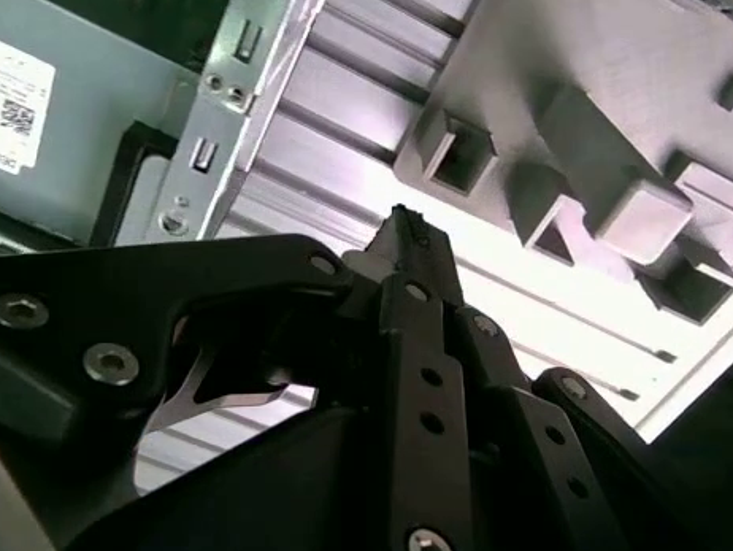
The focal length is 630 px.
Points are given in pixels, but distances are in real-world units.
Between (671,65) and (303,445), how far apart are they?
0.329 metres

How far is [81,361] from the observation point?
0.246 feet

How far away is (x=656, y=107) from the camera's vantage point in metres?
0.342

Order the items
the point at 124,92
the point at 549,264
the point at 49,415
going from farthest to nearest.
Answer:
the point at 549,264 > the point at 124,92 > the point at 49,415

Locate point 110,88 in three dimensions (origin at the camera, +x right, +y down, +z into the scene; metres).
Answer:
(-0.081, -0.059, 0.198)

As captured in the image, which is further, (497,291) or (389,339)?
(497,291)

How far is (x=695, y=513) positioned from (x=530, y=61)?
282mm

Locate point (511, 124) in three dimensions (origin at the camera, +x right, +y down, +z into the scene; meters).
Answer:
(0.081, -0.084, 0.351)

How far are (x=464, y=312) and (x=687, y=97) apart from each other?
0.910 ft

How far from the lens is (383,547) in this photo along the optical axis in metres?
0.064

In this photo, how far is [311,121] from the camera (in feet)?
1.189

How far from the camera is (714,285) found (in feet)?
1.209

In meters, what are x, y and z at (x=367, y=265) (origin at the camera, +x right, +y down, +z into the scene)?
(0.000, -0.002, 0.141)

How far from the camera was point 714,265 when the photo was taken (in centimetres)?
35.4

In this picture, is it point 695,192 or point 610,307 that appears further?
point 610,307

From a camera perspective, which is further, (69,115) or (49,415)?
(69,115)

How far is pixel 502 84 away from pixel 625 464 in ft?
0.896

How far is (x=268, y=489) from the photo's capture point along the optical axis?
7.3 cm

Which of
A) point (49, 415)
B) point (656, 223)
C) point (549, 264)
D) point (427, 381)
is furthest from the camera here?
point (549, 264)

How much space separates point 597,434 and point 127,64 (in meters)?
0.170

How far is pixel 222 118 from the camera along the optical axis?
188mm

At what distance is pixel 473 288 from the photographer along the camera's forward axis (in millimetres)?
413

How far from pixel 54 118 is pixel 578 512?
196mm
